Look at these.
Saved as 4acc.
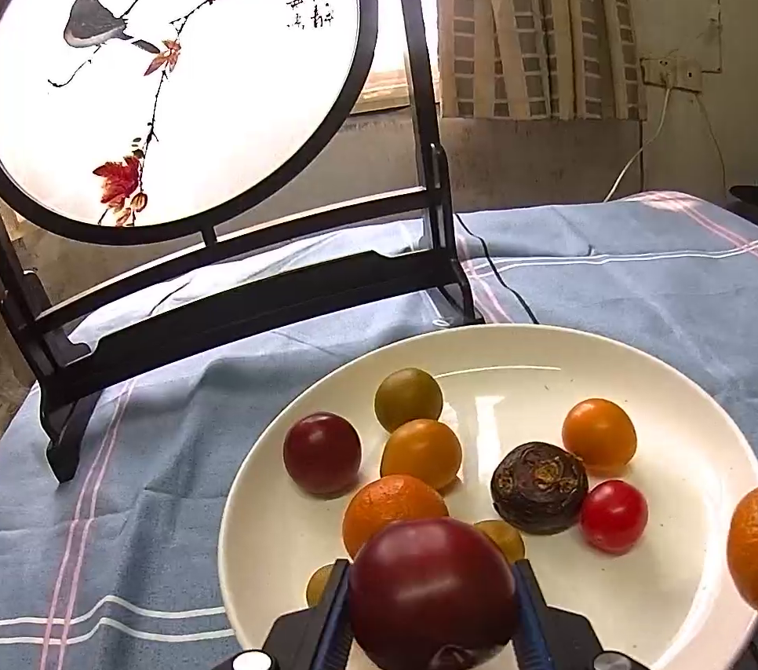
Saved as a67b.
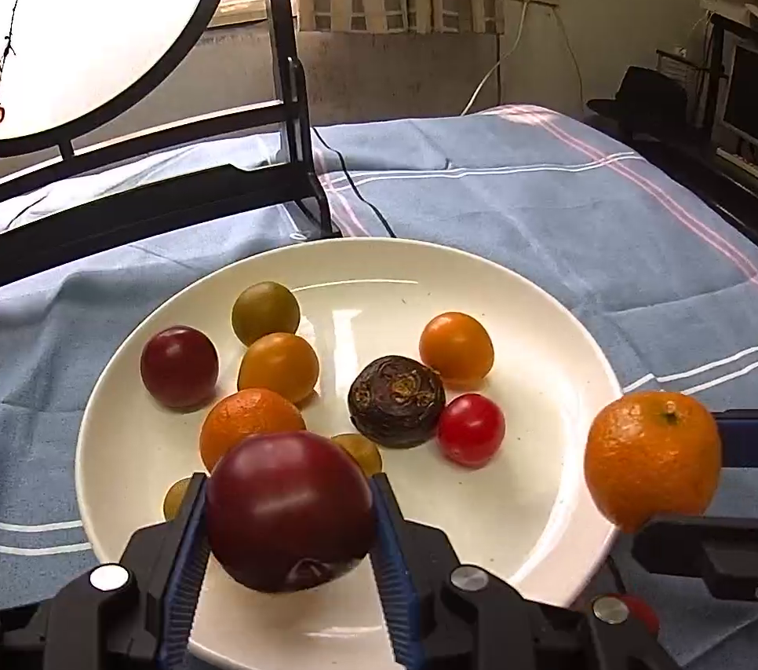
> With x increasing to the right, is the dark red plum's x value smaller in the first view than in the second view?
no
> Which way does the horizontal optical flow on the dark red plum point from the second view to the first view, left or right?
right
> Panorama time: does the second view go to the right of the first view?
yes
